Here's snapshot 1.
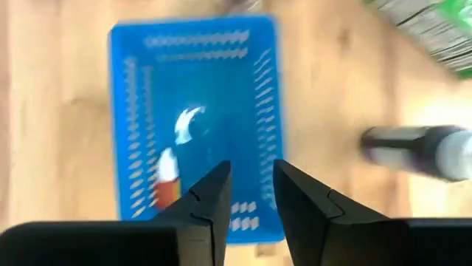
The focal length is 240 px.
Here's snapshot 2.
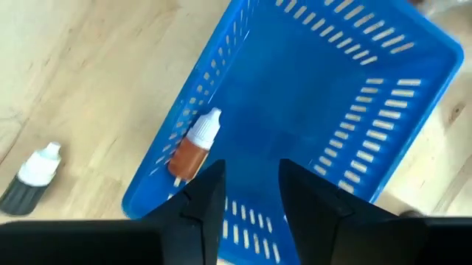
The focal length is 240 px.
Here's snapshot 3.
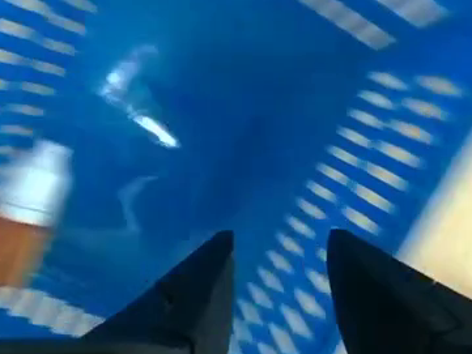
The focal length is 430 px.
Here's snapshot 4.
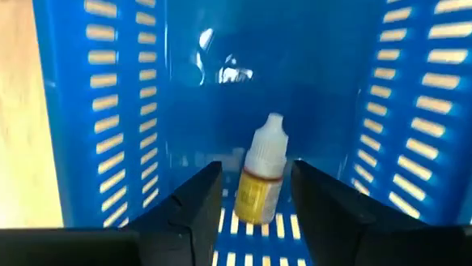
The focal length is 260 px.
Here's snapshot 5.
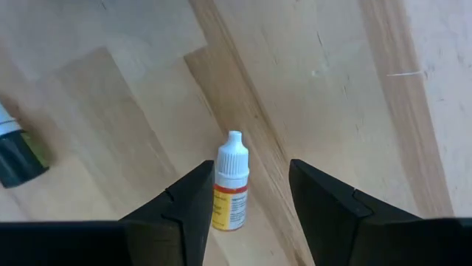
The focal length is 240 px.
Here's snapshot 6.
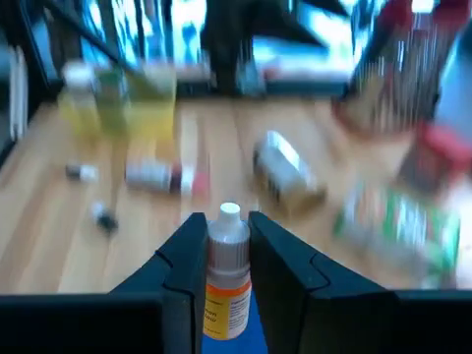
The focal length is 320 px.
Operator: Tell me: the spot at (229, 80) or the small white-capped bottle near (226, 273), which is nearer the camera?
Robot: small white-capped bottle near (226, 273)
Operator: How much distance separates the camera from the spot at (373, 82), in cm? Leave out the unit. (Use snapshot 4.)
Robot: 11.3
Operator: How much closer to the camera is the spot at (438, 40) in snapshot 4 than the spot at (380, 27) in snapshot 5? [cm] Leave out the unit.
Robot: 2.5
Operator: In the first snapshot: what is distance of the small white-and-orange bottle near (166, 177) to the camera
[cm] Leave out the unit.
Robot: 19.9
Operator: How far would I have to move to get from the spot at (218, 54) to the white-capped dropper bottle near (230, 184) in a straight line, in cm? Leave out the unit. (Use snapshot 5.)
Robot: 6.1
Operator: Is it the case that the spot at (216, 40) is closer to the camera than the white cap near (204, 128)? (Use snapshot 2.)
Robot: yes
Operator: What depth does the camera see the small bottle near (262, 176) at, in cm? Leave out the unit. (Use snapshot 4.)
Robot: 11.2
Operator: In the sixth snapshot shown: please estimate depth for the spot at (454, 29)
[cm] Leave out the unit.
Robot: 49.0
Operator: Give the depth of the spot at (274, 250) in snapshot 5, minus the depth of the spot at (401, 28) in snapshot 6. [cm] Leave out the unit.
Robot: -34.0
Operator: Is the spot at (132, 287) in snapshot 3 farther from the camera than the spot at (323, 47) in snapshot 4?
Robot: yes
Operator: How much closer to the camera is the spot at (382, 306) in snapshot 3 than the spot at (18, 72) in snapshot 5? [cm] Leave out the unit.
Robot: 4.2
